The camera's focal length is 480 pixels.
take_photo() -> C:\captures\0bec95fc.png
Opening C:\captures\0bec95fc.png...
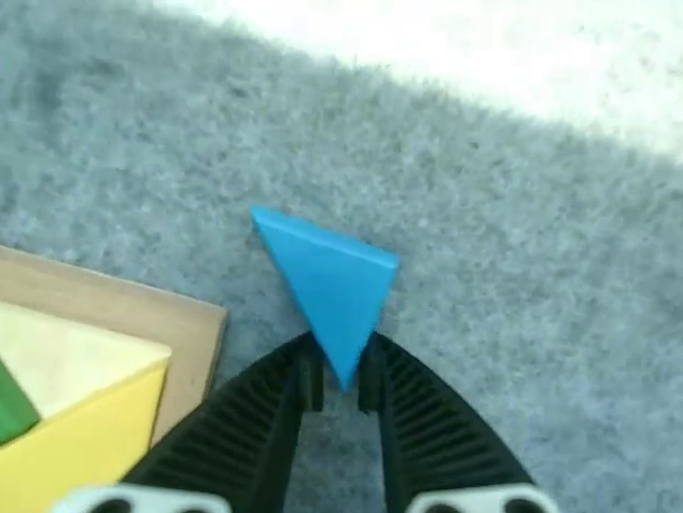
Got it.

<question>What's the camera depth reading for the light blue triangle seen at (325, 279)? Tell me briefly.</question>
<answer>Roughly 10.3 cm from the viewpoint.</answer>
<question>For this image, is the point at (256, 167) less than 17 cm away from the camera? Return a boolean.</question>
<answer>true</answer>
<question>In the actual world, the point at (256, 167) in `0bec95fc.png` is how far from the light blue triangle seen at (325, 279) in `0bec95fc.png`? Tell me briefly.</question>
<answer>Close to 3.0 cm.</answer>
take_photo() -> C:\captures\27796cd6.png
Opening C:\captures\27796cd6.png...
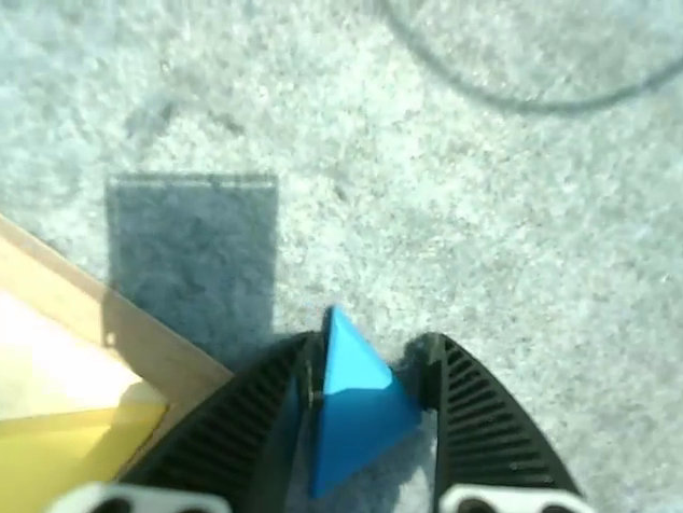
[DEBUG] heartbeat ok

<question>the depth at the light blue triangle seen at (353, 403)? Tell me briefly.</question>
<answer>Maybe 10.8 cm.</answer>
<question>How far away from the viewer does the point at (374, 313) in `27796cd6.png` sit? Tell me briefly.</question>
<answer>11.6 cm, roughly.</answer>
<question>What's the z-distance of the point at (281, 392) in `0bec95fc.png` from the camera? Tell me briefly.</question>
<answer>I'd say 10.1 cm.</answer>
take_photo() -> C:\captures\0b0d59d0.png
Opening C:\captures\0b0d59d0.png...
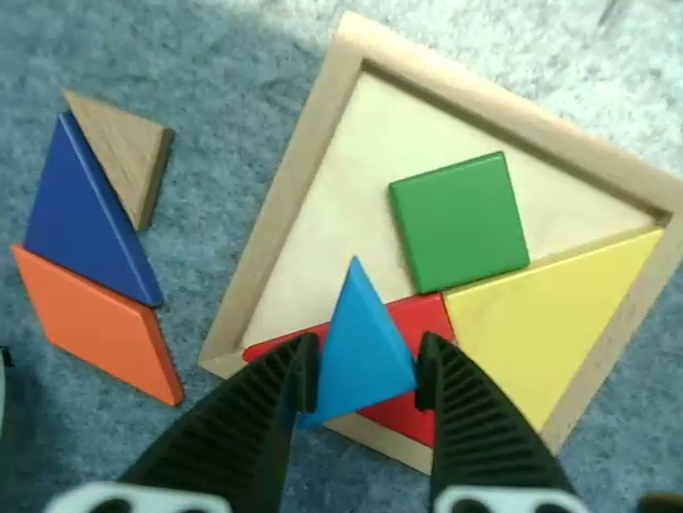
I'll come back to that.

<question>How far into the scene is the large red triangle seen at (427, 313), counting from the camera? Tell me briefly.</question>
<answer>14.8 cm.</answer>
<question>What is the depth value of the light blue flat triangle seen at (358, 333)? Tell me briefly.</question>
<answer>I'd estimate 11.1 cm.</answer>
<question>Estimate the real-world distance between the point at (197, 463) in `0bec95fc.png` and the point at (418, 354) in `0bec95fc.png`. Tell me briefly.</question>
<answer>That's roughly 5.7 cm.</answer>
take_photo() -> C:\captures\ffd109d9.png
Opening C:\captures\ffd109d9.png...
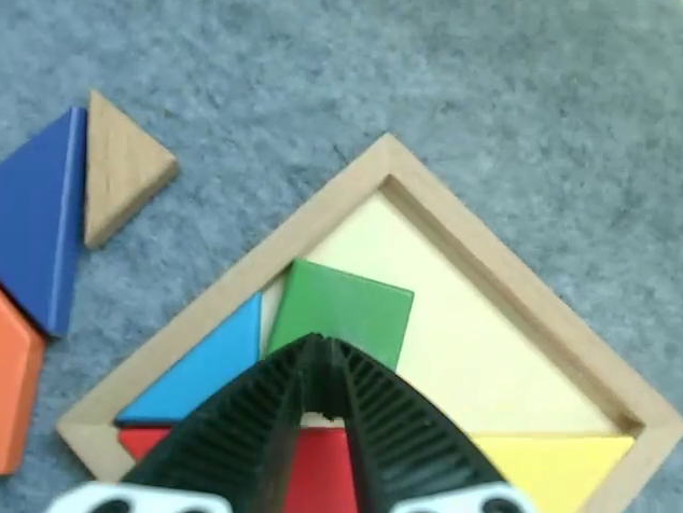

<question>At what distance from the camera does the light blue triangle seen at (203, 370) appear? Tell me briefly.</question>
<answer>It's roughly 12.7 cm from the lens.</answer>
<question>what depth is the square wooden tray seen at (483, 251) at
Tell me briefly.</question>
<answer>Roughly 13.8 cm.</answer>
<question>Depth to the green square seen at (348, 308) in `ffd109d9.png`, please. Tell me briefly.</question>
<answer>Around 13.1 cm.</answer>
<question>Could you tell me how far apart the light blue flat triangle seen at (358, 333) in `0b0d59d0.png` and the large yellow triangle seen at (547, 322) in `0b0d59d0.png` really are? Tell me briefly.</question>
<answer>6.9 cm or so.</answer>
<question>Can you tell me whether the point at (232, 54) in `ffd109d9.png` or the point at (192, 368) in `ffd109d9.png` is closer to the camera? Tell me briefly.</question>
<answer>The point at (192, 368) in `ffd109d9.png` is nearer.</answer>
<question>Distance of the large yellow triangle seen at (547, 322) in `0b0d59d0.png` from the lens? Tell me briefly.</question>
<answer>About 14.7 cm from the camera.</answer>
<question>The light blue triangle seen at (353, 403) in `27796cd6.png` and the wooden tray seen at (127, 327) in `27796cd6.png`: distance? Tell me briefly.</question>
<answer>Estimated: 5.1 cm.</answer>
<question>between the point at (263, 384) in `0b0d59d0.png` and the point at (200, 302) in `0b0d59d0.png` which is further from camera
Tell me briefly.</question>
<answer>The point at (200, 302) in `0b0d59d0.png`, I'd say.</answer>
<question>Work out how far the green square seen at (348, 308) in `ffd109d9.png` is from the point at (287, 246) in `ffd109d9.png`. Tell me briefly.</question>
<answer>I'd say 2.4 cm.</answer>
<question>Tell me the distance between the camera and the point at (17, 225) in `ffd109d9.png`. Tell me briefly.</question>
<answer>Roughly 13.0 cm.</answer>
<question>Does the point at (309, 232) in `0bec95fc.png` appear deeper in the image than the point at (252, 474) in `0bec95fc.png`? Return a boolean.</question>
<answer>true</answer>
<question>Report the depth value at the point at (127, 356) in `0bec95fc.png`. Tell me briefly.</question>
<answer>The camera is 11.6 cm from the point at (127, 356) in `0bec95fc.png`.</answer>
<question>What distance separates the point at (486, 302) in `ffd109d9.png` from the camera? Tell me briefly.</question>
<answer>Estimated at 14.0 cm.</answer>
